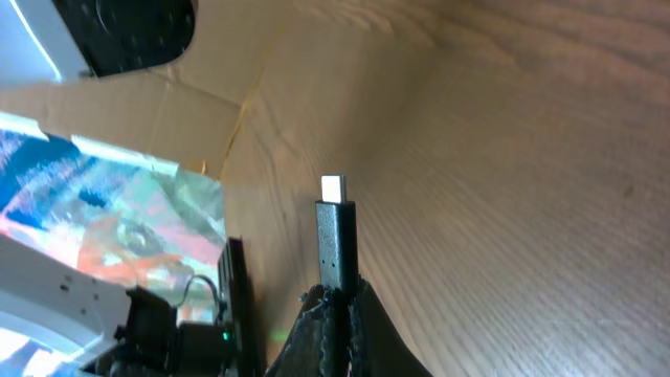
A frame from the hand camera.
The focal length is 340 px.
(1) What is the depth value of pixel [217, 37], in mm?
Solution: I'd say 746 mm.
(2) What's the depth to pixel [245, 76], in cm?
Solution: That's 80.2 cm.
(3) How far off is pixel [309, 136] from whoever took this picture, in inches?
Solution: That's 17.8 in.
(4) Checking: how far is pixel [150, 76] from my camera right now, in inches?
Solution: I'd say 29.3 in.
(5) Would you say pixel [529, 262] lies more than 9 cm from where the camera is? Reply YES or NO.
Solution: YES
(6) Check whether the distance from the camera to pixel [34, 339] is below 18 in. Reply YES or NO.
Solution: YES
